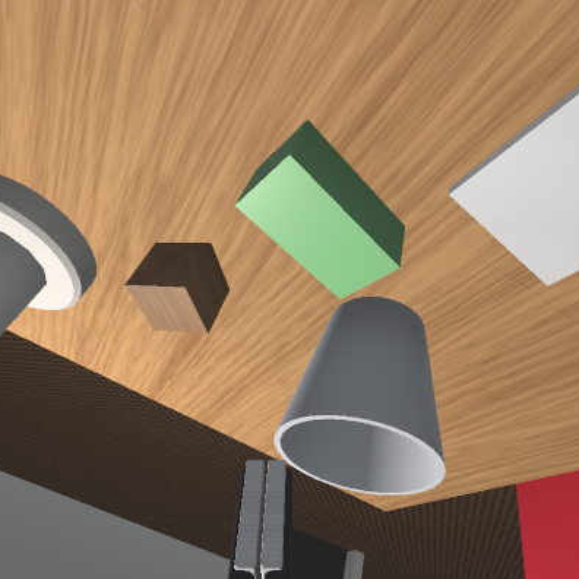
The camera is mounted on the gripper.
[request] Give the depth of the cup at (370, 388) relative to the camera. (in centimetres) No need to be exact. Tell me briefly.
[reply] In camera coordinates, the cup at (370, 388) has a depth of 17 cm.
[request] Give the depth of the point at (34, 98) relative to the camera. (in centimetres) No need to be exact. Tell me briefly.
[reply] In camera coordinates, the point at (34, 98) has a depth of 20 cm.
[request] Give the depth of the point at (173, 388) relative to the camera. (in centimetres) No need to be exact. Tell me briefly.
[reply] In camera coordinates, the point at (173, 388) has a depth of 36 cm.
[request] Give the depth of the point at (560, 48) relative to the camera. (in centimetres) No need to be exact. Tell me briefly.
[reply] In camera coordinates, the point at (560, 48) has a depth of 13 cm.
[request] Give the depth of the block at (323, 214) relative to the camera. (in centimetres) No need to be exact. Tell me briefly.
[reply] In camera coordinates, the block at (323, 214) has a depth of 16 cm.
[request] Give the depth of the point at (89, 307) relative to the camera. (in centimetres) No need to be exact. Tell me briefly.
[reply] In camera coordinates, the point at (89, 307) has a depth of 30 cm.
